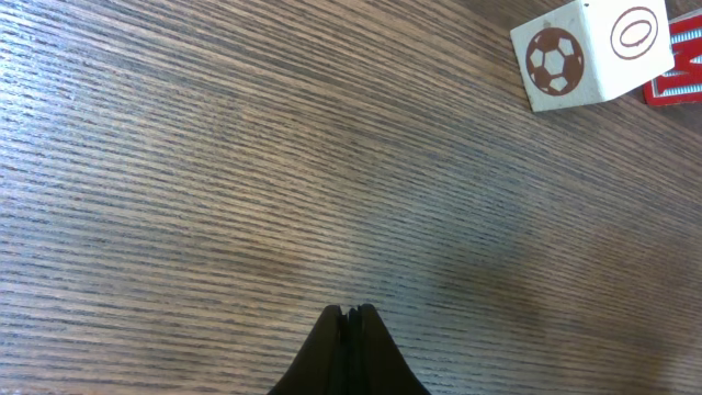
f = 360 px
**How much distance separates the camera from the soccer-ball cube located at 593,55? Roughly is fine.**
around 0.10 m

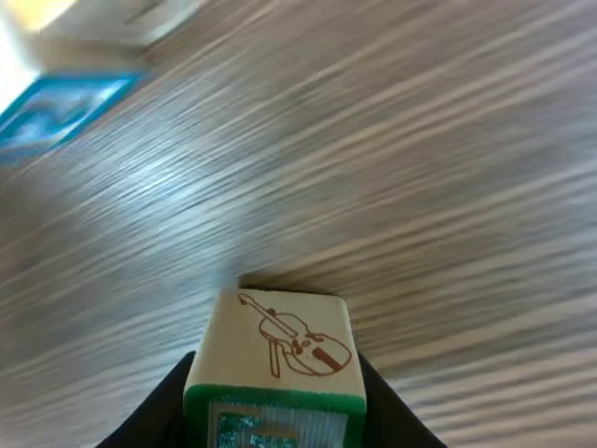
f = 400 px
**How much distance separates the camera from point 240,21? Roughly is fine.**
around 0.08 m

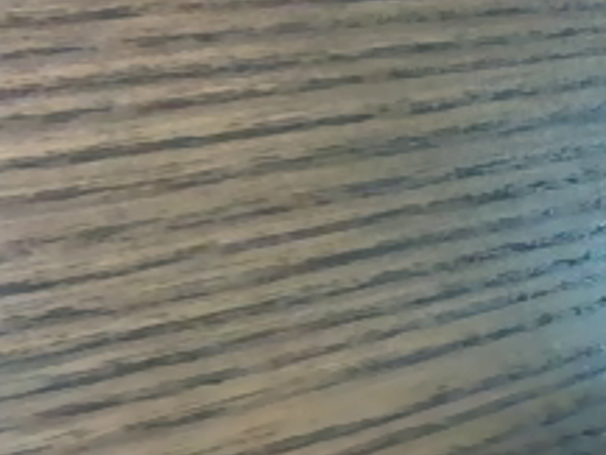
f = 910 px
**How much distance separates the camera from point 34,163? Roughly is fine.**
around 0.09 m

